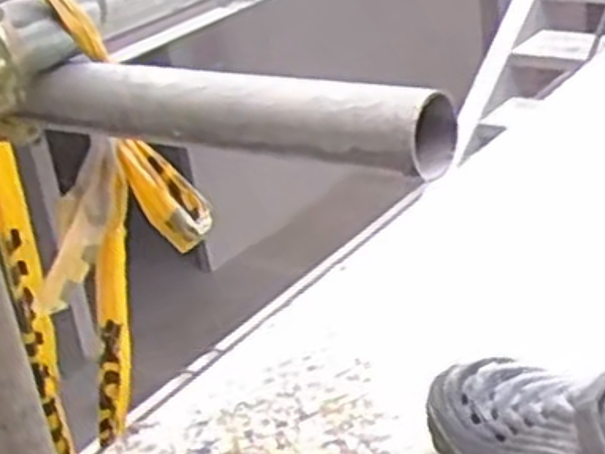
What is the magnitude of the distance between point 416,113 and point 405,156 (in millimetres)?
23

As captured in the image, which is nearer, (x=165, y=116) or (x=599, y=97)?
(x=165, y=116)

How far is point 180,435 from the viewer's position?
0.843 meters

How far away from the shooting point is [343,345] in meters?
0.937

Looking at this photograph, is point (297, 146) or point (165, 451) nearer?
point (297, 146)

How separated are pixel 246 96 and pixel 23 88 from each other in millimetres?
160

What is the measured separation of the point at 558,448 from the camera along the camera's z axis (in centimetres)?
66.4

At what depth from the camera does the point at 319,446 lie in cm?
80.9

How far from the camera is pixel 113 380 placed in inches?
34.08

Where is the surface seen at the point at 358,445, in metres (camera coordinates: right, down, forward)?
(0.044, 0.170, 0.805)

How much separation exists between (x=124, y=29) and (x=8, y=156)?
0.182 metres

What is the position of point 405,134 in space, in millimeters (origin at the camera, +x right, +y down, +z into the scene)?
(52, -47, 517)

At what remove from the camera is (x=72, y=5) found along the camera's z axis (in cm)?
65.6

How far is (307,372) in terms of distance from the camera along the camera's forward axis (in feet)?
2.954

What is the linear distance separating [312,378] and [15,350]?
0.256 m

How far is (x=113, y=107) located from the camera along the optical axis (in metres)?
0.631

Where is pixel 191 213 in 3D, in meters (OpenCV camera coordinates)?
(-0.080, -0.010, 0.750)

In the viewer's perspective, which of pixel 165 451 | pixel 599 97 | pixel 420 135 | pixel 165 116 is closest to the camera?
pixel 420 135

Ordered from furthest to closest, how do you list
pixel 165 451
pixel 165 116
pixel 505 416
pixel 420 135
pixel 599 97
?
pixel 599 97 → pixel 165 451 → pixel 505 416 → pixel 165 116 → pixel 420 135

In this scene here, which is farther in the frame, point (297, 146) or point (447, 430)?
point (447, 430)

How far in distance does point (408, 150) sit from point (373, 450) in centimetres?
34.9

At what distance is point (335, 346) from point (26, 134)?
0.348 meters

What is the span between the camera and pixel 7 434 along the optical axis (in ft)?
2.597
